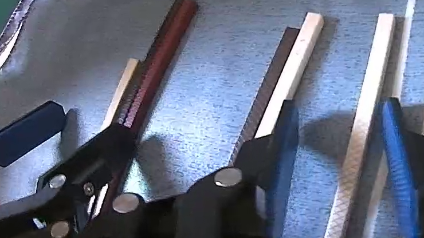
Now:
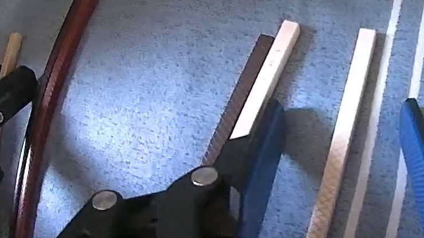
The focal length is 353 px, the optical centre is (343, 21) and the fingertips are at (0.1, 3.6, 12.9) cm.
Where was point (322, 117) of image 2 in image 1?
[347, 100]
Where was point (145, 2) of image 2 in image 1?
[182, 11]
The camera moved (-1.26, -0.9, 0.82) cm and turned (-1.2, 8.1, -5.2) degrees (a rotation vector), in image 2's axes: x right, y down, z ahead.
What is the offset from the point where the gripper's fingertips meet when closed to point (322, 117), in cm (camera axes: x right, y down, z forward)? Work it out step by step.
Same point in image 1: (347, 100)
Lens distortion: small
Without the rotation = (347, 100) rotated by (1.2, -8.1, 5.2) degrees = (290, 91)
Parallax in x = 290 - 322 = -32 px
Pixels from centre = 290 - 343 = -53 px
Depth = (focal length * move right - pixels from centre * move ahead) / parallax = (353 * (-1.26) - (-53) * 0.82) / (-32) = (-444.78 - (-43.46)) / (-32) = -401.32 / (-32) = 12.5 cm
Right of the camera = (x - centre x) * depth / focal length = (322 - 343) * 12.5 / 353 = -0.7 cm
Down from the camera = (y - centre y) * depth / focal length = (117 - 21) * 12.5 / 353 = 3.4 cm
From the fingertips = (right, down, depth) - fingertips = (-0.7, 3.4, 12.5) - (0.1, 3.6, 12.9) = (-0.8, -0.2, -0.4) cm
Would closing now pinch that exact spot? yes
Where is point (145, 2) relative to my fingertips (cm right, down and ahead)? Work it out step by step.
Same point in image 1: (182, 11)
Lens distortion: too large to triangulate
Estimated depth ≈ 15.6 cm
Right of the camera ≈ -9.8 cm
Down from the camera ≈ -1.0 cm
From the fingertips = (right, down, depth) - fingertips = (-9.8, -1.0, 15.6) - (0.1, 3.6, 12.9) = (-9.9, -4.6, 2.7) cm
Would closing now pinch that exact spot? no
